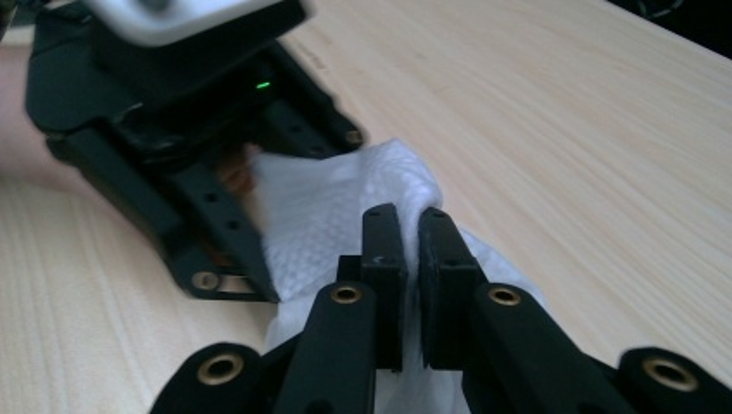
How far off is the wipe at (328, 214) from point (425, 140)?

The segment joining point (425, 140) and the wipe at (328, 214) has a length of 154 mm.

Checking: how far is point (214, 194) from point (601, 81)?

The vector from point (214, 194) to point (601, 81) has a length of 323 mm.

What's the extra depth of point (610, 276) beyond the wipe at (328, 214)?

The additional distance from the camera to point (610, 276), beyond the wipe at (328, 214), is 83 mm.

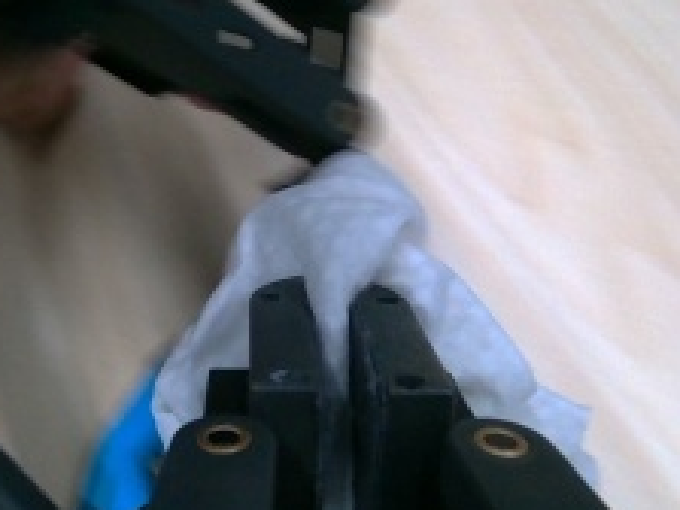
How far off is point (201, 19) from the white wipe at (359, 247)?

The segment joining the white wipe at (359, 247) and point (201, 19) has a length of 43 mm.

Checking: how far is point (602, 13) from point (214, 138)?

The vector from point (602, 13) to point (214, 138) has a length of 117 mm.

